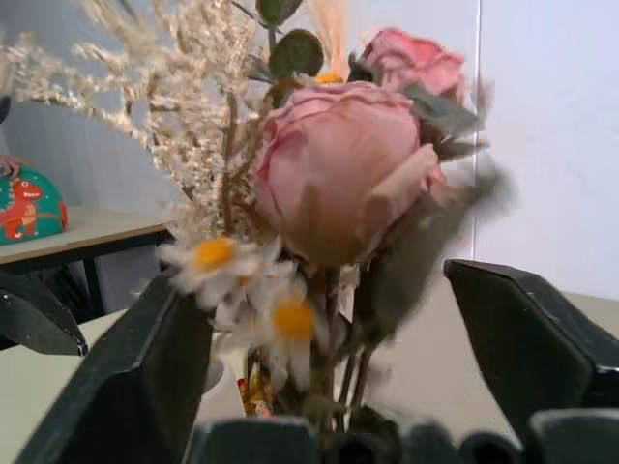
### how far apart the surface at x=370, y=87 and the surface at x=502, y=55
It's about 60.4 centimeters.

### From the camera's point of view, is the surface at x=370, y=87 or the surface at x=38, y=327 farther away?
The surface at x=38, y=327 sits farther back.

### Of the surface at x=417, y=192 and the surface at x=55, y=326, which sits deeper in the scene?
The surface at x=55, y=326 is the farther one.

### how much behind the surface at x=326, y=198 is the surface at x=583, y=219
The surface at x=583, y=219 is 46.6 centimeters farther back.

### I'd like to know the distance between the surface at x=417, y=192 and the surface at x=583, y=219.
My estimate is 60.0 centimeters.

